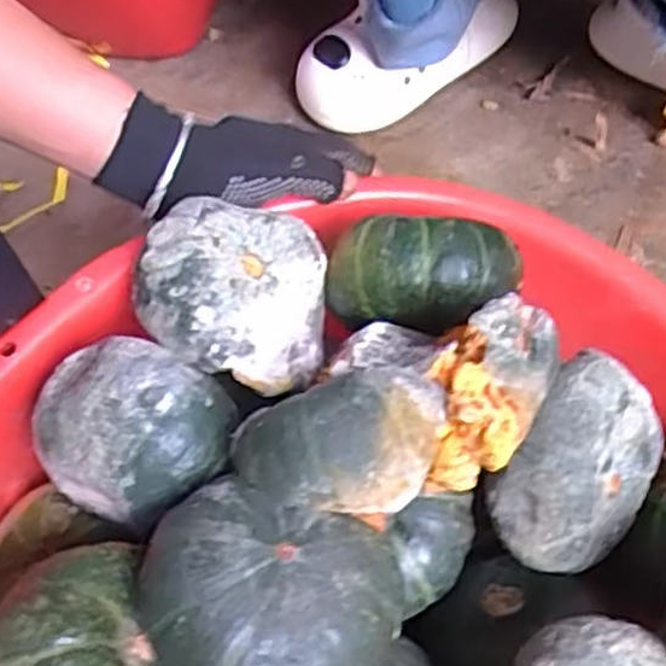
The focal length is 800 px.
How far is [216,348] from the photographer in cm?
37.0

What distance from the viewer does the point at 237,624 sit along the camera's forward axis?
0.950ft

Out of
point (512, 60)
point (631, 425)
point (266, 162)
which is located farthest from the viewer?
point (512, 60)

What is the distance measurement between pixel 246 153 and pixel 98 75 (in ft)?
0.28

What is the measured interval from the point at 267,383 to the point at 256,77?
1.939 feet

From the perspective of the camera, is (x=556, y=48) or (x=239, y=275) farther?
(x=556, y=48)

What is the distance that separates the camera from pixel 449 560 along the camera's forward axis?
36.8 centimetres

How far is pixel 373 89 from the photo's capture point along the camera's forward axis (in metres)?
0.78

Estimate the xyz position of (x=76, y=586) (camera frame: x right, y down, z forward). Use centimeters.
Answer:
(-10.1, 10.0, 31.5)

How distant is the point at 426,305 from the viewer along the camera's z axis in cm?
40.7

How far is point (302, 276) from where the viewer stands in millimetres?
404

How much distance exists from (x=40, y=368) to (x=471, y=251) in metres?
0.23

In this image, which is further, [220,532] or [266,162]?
[266,162]

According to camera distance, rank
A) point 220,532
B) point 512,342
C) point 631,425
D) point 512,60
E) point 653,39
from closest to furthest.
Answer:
point 220,532 → point 512,342 → point 631,425 → point 653,39 → point 512,60

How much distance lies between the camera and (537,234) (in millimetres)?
468

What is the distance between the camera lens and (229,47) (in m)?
0.91

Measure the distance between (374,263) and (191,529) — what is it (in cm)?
16.3

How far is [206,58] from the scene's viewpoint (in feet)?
3.02

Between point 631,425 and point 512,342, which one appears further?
point 631,425

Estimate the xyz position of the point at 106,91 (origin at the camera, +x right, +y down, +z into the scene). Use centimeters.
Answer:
(-11.6, -12.4, 41.0)

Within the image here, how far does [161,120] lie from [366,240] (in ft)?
0.43

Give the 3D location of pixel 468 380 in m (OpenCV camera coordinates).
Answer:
(0.057, 0.020, 0.337)

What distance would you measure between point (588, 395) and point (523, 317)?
0.05m
